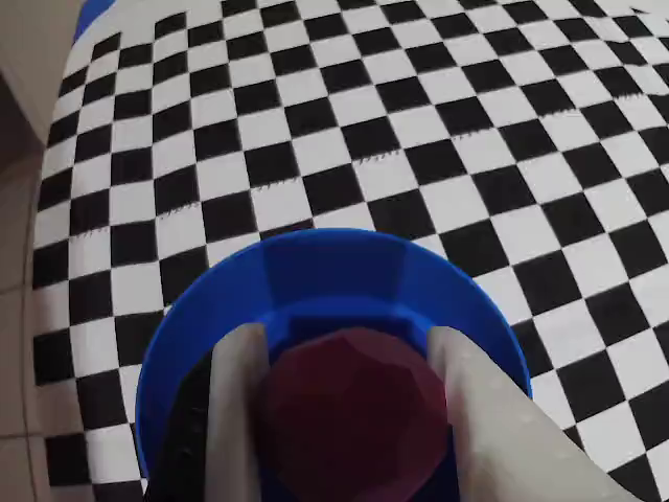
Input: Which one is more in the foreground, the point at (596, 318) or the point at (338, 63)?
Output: the point at (596, 318)
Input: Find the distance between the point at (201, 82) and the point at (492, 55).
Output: about 13.8 cm
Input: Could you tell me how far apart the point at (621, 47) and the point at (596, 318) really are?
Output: about 15.3 cm
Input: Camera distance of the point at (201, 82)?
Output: about 25.4 cm
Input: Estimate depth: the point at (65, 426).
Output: about 16.9 cm
